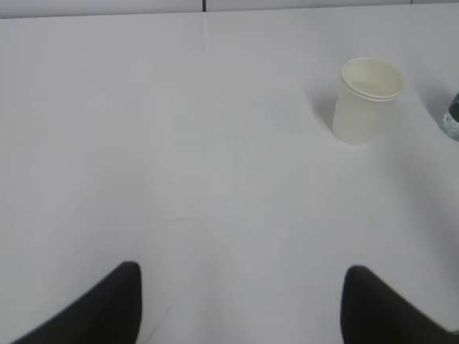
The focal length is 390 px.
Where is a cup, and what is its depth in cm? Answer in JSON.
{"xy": [368, 100], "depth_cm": 42.6}
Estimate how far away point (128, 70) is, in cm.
55.5
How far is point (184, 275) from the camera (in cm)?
35.9
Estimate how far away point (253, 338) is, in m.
0.33
